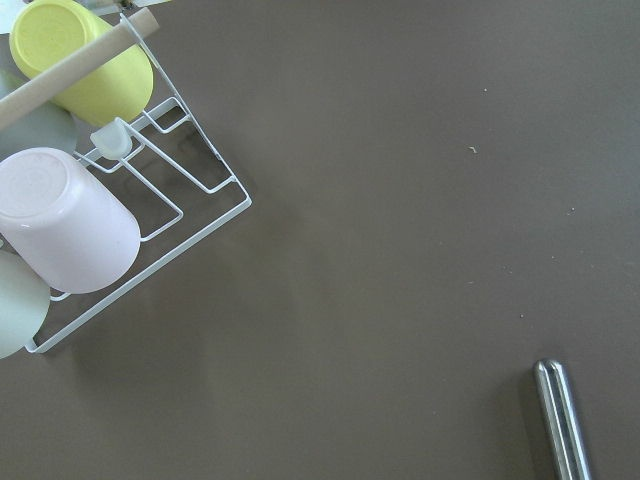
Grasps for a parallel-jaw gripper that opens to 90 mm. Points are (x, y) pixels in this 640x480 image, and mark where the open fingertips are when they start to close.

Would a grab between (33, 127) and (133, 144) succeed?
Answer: No

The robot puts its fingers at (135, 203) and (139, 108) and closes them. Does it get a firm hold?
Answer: Yes

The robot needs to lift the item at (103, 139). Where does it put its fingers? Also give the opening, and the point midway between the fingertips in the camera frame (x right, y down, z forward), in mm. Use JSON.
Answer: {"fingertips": [[95, 153], [169, 145]], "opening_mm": 49, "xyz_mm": [-122, -61, 302]}

